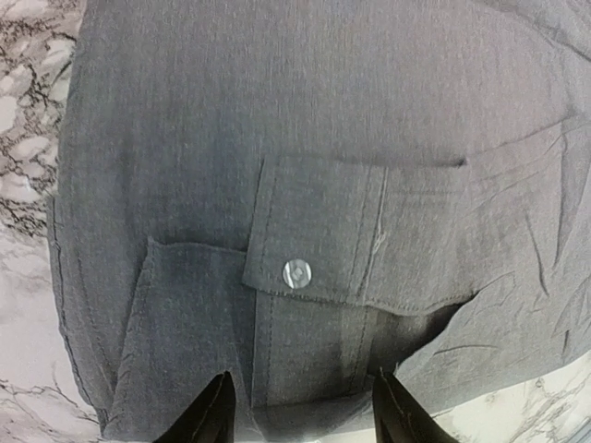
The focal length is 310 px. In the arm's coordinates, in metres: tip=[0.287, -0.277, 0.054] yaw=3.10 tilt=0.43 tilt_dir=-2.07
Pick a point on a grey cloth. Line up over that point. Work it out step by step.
Grey cloth: pixel (397, 145)
Going straight down, the gripper lands at: (286, 344)
Gap right in the image ≈ 0.055 m
Gap up in the image ≈ 0.089 m
Image right, in the arm's axes = (cos(yaw), sin(yaw)) = (cos(3.10), sin(3.10)) = (-0.999, 0.042)
Image up, in the arm's axes = (-sin(yaw), cos(yaw)) = (-0.042, -0.999)
Move = gap right · image right + gap up · image up = 0.055 · (-0.999, 0.042) + 0.089 · (-0.042, -0.999) = (-0.059, -0.087) m
Goal = tip + move = (0.287, -0.277) + (-0.059, -0.087) = (0.228, -0.364) m
Distance to move = √((-0.059)² + (-0.087)²) = 0.105 m
Already lined up (within 0.02 m)? 0.105 ≥ 0.02, so no
